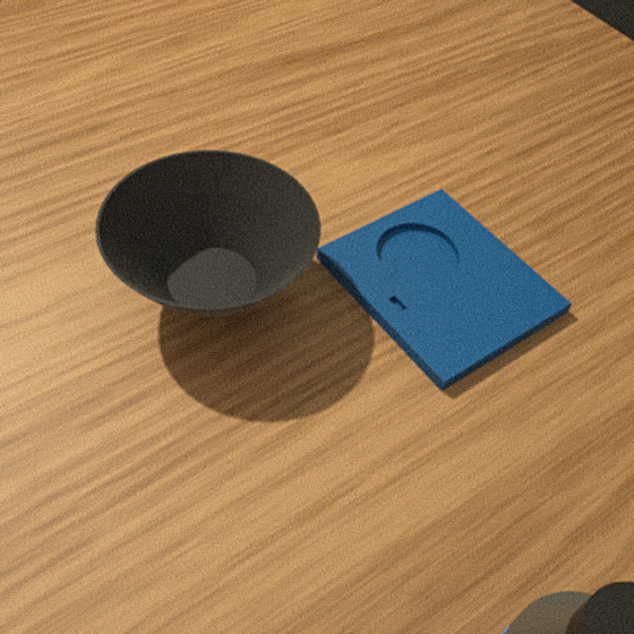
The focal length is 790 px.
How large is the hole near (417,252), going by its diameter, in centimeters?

4.6

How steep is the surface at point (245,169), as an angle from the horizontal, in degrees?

60

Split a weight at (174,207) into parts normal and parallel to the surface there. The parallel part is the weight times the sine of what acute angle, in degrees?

55

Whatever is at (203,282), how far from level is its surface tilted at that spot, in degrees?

0

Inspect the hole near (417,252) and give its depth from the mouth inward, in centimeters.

0.4

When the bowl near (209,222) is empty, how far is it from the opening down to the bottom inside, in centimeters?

4.2

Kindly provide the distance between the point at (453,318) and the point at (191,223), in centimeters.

14.6

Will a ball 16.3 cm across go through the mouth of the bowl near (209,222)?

no

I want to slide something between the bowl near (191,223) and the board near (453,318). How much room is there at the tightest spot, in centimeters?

2.8

